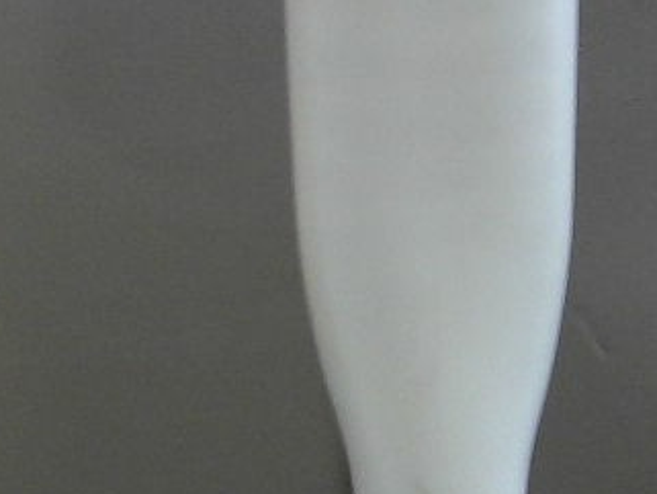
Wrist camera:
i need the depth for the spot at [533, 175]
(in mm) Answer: 110
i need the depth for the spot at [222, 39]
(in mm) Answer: 309
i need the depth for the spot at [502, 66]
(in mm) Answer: 106
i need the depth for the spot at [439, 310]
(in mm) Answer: 111
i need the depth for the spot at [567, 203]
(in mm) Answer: 116
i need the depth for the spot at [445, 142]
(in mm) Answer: 107
